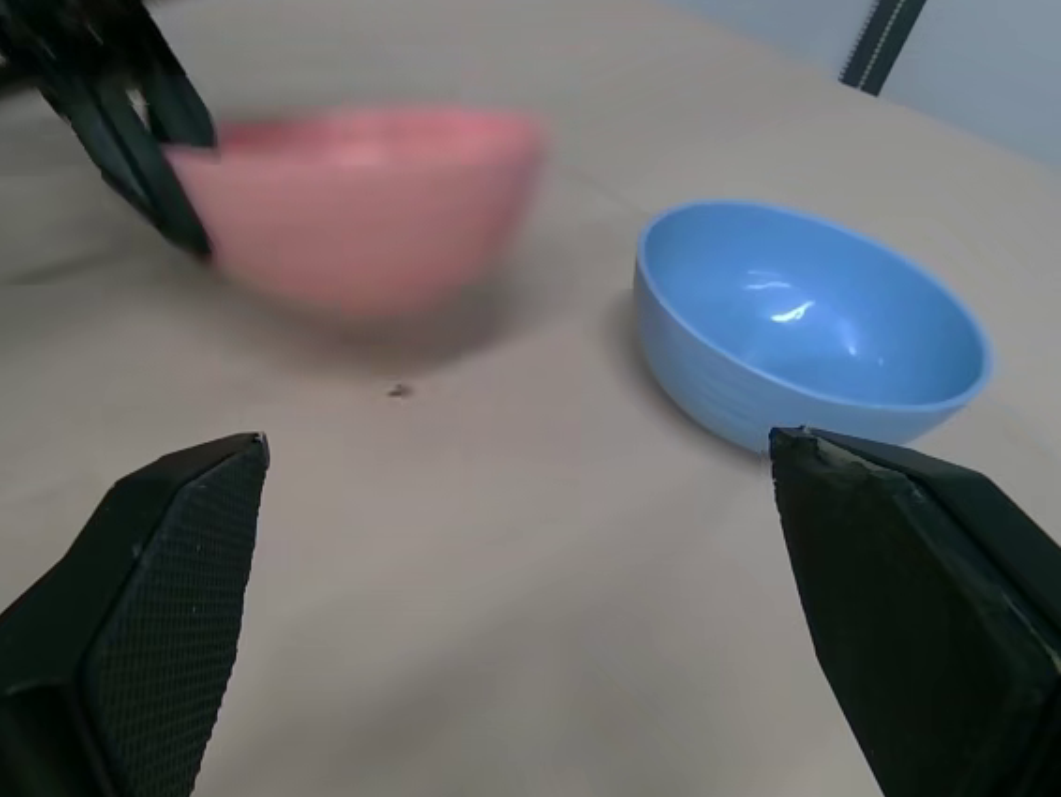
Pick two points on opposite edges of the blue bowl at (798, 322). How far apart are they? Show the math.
True size ≈ 12.8 cm
Opposite edges: (637, 334), (966, 311)
Size in the image = √((966 - 637)² + (334 - 311)²) = 330 px
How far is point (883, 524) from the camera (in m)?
0.072
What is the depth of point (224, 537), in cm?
8.5
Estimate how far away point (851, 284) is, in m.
0.320
